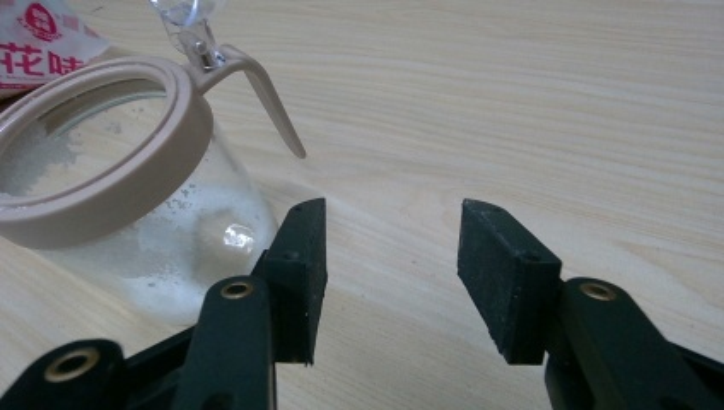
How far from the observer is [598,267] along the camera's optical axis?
0.161 metres

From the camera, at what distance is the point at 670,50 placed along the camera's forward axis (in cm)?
23.7

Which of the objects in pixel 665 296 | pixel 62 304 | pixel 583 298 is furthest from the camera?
pixel 62 304

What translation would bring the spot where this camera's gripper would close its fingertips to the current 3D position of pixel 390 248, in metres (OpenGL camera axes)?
(0.005, -0.015, -0.071)

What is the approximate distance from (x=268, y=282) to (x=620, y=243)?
6.47 inches

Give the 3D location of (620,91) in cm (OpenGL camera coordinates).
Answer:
(15.6, 6.8, -22.2)

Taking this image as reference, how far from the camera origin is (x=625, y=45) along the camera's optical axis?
0.808 ft

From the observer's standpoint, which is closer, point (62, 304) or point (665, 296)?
point (665, 296)

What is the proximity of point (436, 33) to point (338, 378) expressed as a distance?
25.7cm

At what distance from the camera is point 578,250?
6.59 inches

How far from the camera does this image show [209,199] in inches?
5.32

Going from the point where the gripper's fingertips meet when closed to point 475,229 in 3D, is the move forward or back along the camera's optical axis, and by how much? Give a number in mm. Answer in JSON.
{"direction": "back", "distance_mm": 20}

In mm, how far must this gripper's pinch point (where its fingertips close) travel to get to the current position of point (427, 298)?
66

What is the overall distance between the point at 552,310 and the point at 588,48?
0.246 m

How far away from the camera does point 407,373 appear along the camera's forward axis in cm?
14.8

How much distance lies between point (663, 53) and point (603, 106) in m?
0.067

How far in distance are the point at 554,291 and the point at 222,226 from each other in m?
0.119

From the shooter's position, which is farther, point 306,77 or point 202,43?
point 306,77

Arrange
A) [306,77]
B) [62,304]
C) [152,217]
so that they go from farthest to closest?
[306,77], [62,304], [152,217]

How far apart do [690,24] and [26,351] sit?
43.6cm

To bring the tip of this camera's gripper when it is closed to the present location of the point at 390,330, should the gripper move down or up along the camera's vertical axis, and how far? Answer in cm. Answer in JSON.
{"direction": "down", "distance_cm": 4.7}

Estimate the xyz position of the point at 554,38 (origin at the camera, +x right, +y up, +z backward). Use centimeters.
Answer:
(13.7, 11.8, -26.2)

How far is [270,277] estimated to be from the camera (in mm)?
72

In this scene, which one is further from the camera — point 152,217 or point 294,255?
point 152,217

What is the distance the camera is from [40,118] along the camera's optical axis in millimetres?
141

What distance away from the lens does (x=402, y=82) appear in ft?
0.849

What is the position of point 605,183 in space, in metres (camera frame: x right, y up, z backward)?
(0.123, 0.011, -0.186)
